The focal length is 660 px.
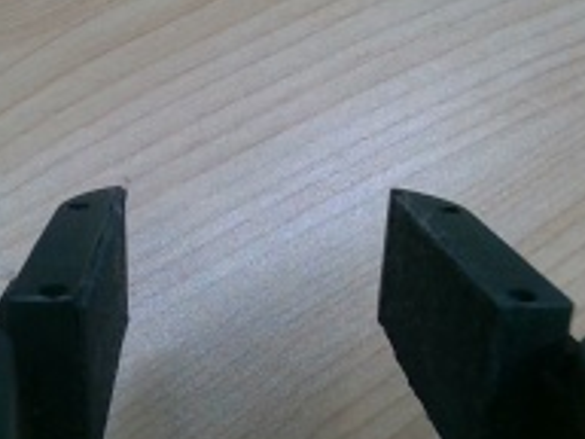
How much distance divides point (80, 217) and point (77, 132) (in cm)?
6.0

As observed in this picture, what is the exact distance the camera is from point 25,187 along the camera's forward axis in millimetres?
134

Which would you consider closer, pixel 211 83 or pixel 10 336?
pixel 10 336

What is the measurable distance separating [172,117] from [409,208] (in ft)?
0.232

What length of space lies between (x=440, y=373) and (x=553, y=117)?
97 mm

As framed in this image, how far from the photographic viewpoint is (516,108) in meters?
0.163

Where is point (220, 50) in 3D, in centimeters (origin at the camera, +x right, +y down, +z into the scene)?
(-1.8, -4.2, 16.0)

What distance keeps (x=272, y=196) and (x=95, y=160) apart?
1.54 inches

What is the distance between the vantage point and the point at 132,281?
12.7 centimetres

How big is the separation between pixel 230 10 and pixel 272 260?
0.234 ft

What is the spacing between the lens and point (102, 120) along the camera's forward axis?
14.5 centimetres

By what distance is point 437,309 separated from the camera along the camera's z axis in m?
0.088

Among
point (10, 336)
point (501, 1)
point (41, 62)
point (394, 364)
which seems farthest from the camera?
point (501, 1)

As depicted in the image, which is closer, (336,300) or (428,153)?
(336,300)

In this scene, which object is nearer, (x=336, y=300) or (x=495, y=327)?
(x=495, y=327)

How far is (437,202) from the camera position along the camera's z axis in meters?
0.100

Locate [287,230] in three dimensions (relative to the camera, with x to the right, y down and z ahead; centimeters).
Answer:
(-0.1, 0.2, 13.8)

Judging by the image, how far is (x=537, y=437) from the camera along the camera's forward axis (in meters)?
0.079

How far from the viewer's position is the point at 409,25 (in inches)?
6.81

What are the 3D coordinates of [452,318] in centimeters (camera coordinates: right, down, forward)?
(1.9, 1.2, 8.4)

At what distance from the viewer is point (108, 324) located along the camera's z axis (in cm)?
8.5

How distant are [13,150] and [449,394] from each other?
102 mm

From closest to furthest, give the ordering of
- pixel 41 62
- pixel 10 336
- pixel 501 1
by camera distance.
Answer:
pixel 10 336 < pixel 41 62 < pixel 501 1
